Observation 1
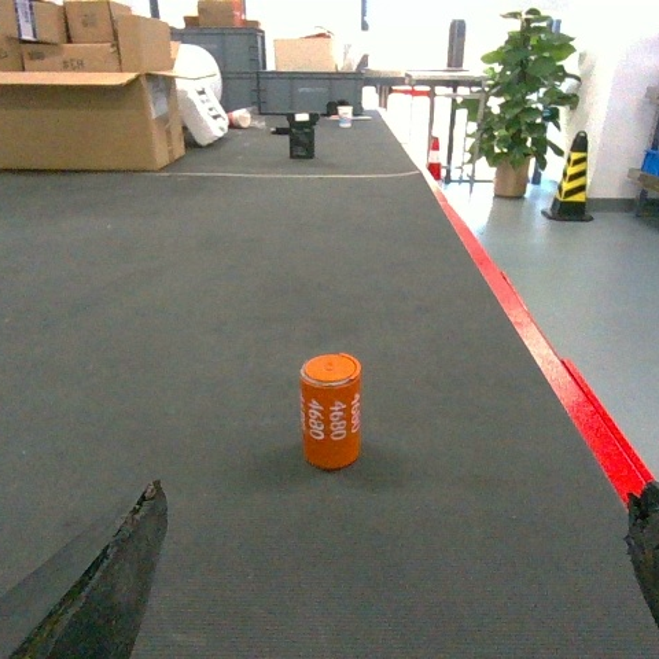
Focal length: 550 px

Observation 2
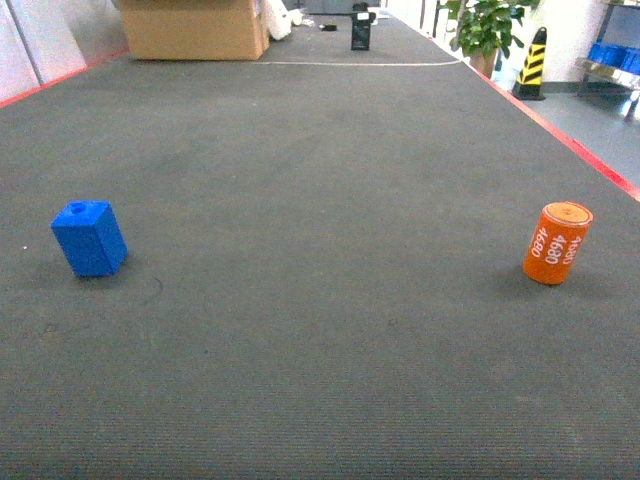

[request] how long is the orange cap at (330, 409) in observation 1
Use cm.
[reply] 8.8 centimetres
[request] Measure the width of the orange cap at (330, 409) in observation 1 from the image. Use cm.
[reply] 4.4 centimetres
